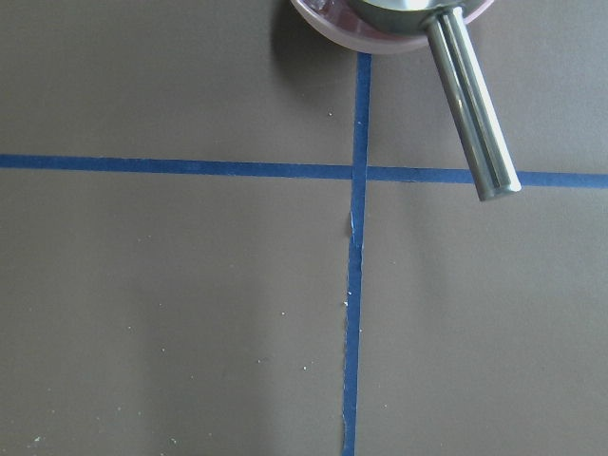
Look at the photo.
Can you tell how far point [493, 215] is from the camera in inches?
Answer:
Measured from the camera, point [493, 215] is 12.5 inches away.
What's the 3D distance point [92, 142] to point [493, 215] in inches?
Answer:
Measured in 3D, the distance from point [92, 142] to point [493, 215] is 11.6 inches.
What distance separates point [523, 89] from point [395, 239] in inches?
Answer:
The estimated distance from point [395, 239] to point [523, 89] is 5.6 inches.
